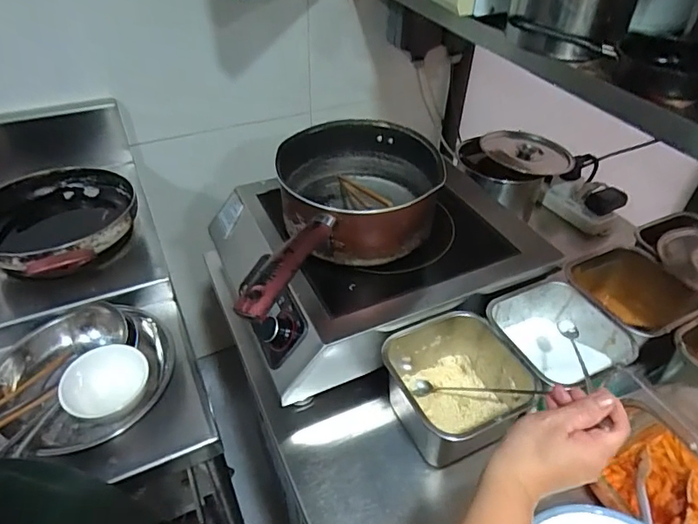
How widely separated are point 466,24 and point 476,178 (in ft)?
0.809

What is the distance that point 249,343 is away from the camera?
2.242 feet

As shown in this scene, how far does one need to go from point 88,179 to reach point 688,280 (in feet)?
3.361

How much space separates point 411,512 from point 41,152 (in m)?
0.983

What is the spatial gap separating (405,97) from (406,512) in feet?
3.658

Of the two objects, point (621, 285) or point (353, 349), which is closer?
point (353, 349)

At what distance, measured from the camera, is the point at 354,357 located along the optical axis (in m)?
0.616

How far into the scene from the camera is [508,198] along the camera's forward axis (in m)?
0.880

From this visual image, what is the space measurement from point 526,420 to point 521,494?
60 millimetres

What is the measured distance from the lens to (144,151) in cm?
112.1

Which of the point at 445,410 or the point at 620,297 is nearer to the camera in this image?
the point at 445,410

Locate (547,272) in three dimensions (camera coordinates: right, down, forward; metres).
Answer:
(0.282, 0.015, 0.686)

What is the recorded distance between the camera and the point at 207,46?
1025 mm

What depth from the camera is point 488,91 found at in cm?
127.9

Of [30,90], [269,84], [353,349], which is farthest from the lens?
[269,84]

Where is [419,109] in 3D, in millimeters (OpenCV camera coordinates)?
(202, -441, 1399)

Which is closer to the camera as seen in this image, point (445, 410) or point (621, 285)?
point (445, 410)

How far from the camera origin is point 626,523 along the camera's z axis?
448mm

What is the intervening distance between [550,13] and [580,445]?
54.0cm

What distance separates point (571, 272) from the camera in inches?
28.69

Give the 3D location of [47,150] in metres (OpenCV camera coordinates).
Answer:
(-0.620, -0.230, 0.996)

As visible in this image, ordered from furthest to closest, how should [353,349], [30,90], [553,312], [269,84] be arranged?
[269,84], [30,90], [553,312], [353,349]

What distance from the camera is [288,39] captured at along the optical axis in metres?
1.068
